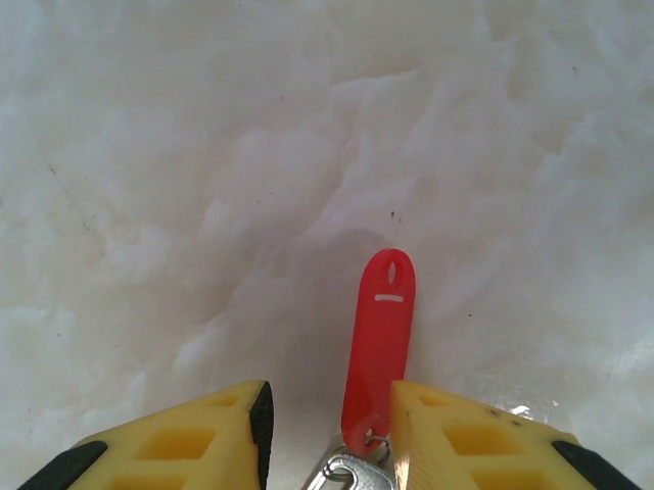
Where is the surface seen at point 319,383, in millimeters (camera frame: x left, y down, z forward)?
(2, 35, 105)

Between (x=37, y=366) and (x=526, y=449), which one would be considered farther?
(x=37, y=366)

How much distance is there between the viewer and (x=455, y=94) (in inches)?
4.19

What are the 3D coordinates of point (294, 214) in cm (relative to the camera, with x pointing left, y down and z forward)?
(0.9, -0.9, 10.7)

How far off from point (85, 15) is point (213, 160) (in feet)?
0.177

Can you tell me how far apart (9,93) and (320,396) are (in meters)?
0.118

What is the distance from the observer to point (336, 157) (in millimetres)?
107

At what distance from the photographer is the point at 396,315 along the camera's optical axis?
100mm

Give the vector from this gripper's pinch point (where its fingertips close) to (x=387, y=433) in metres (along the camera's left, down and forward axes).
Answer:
(-0.014, 0.011, 0.006)

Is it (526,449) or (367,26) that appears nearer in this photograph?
(526,449)

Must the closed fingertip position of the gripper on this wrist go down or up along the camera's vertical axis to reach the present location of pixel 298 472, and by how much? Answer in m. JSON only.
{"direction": "down", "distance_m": 0.023}

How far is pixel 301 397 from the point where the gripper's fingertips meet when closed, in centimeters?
1.5

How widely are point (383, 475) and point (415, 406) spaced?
1.61 inches

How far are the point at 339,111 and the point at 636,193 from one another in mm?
81

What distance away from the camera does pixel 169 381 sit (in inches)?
4.19

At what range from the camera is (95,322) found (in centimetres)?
10.7

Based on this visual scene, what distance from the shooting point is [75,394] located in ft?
0.350

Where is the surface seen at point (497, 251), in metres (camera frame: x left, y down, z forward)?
(-0.045, 0.001, 0.105)

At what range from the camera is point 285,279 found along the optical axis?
106 mm

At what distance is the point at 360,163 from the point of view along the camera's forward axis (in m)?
0.107

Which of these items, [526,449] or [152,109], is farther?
[152,109]

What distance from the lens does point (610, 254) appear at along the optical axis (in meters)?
0.105

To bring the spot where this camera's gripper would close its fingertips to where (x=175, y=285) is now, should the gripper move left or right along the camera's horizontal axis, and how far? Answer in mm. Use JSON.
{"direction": "left", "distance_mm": 41}

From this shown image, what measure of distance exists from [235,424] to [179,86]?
87 millimetres
